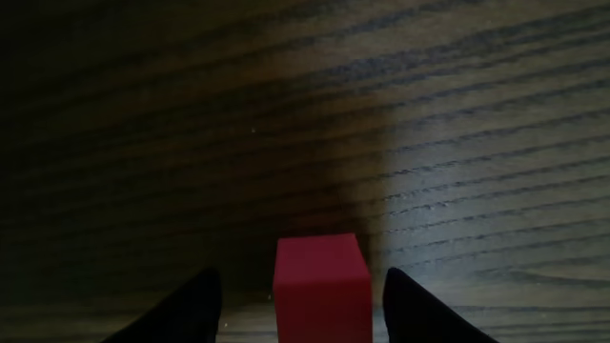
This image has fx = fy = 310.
The spot at pixel (412, 165) — depth? Measure in cm. No need to be exact.
10 cm
At what distance from the camera does the red cube near (321, 285) appear? Measure in cm. No need to be exact.
8 cm
Distance from camera to the spot at pixel (468, 155): does it exceed 16 cm? (yes/no)
no
Give me the range from the camera to the spot at pixel (312, 282). Measure in cm. No need to be exact.
8 cm
Give an estimate of the distance between the red cube near (321, 285) and the spot at pixel (375, 65). Measure in cm. No need to be exact.
6 cm
I'd like the distance from the camera to the spot at pixel (375, 65). Measure in cm. No need to be exact.
9 cm
